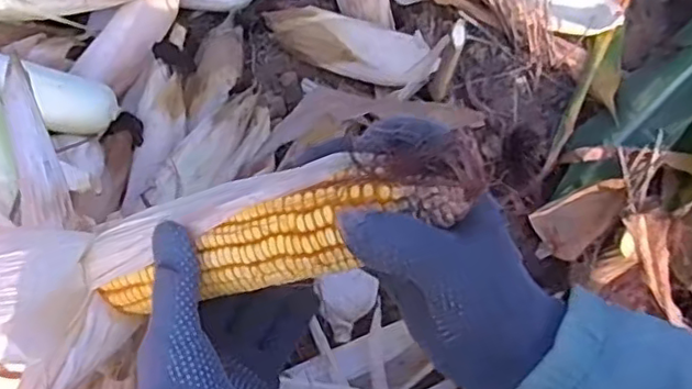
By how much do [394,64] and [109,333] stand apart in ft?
1.93

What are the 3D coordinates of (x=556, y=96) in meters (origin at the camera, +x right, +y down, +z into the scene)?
(0.275, -0.131, 0.948)

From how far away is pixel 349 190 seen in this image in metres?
0.30

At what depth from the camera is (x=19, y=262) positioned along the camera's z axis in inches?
12.59

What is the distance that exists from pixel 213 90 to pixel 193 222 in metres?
0.49

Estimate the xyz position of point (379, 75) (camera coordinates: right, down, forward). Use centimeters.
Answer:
(3.7, -15.1, 86.1)

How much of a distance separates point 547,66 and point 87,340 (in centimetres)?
77.5

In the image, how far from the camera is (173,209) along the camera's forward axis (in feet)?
1.11

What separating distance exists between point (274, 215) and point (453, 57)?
55.5cm

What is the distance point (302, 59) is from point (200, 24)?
6.27 inches

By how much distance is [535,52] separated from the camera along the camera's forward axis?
95.2 centimetres

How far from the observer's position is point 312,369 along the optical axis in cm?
65.2

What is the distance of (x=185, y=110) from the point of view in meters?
0.74

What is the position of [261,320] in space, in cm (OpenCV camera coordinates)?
(-5.0, 7.3, 37.6)

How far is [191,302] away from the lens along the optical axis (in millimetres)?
312

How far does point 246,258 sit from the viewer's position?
0.32 metres

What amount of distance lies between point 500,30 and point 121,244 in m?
0.74

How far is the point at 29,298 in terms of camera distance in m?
0.32
